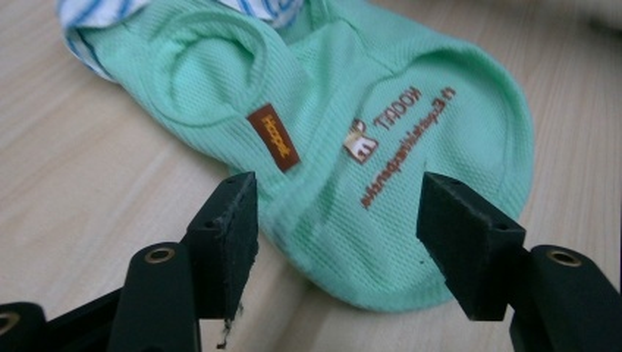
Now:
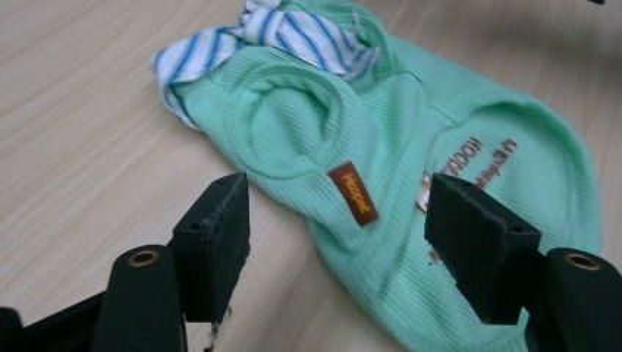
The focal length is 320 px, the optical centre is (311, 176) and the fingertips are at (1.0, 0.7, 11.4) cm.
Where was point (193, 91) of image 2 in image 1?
[106, 39]
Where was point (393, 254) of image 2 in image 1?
[314, 197]
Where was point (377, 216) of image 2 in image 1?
[298, 159]
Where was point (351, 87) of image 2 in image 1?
[277, 32]
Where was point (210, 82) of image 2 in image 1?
[126, 31]
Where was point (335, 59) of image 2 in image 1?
[261, 4]
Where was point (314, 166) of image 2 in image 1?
[235, 112]
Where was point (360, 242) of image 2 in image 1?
[280, 187]
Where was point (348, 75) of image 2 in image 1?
[276, 22]
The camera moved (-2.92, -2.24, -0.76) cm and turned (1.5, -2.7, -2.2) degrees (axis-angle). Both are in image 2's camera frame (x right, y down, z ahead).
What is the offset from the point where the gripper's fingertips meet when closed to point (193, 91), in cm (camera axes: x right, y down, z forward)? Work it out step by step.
In image 1: (106, 39)
Lens distortion: small
Corrected for the turn = (106, 39) rotated by (-1.5, 2.7, 2.2) degrees = (134, 45)
Disparity in x = 134 - 193 = -59 px
Pixels from centre = 134 - 311 = -177 px
Depth = (focal length · move right - pixels from centre · move ahead) / disparity = (320 · (-2.92) - (-177) · (-0.76)) / (-59) = (-934.4 - 134.52) / (-59) = -1068.92 / (-59) = 18.1 cm
Right of the camera = (x - centre x) · depth / focal length = (193 - 311) · 18.1 / 320 = -6.7 cm
Down from the camera = (y - centre y) · depth / focal length = (91 - 176) · 18.1 / 320 = -4.8 cm
Offset = (right, down, depth) - fingertips = (-6.7, -4.8, 18.1) - (1.0, 0.7, 11.4) = (-7.7, -5.5, 6.7) cm
Is that point where the fingertips would close? no
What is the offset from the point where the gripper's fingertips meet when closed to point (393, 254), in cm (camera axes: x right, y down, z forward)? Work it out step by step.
In image 1: (314, 197)
Lens distortion: small
Corrected for the turn = (314, 197) rotated by (-1.5, 2.7, 2.2) degrees = (328, 206)
Disparity in x = 328 - 393 = -65 px
Pixels from centre = 328 - 311 = 17 px
Depth = (focal length · move right - pixels from centre · move ahead) / disparity = (320 · (-2.92) - 17 · (-0.76)) / (-65) = (-934.4 - (-12.92)) / (-65) = -921.48 / (-65) = 14.2 cm
Right of the camera = (x - centre x) · depth / focal length = (393 - 311) · 14.2 / 320 = 3.6 cm
Down from the camera = (y - centre y) · depth / focal length = (254 - 176) · 14.2 / 320 = 3.5 cm
Offset = (right, down, depth) - fingertips = (3.6, 3.5, 14.2) - (1.0, 0.7, 11.4) = (2.6, 2.8, 2.8) cm
Is that point where the fingertips would close? no
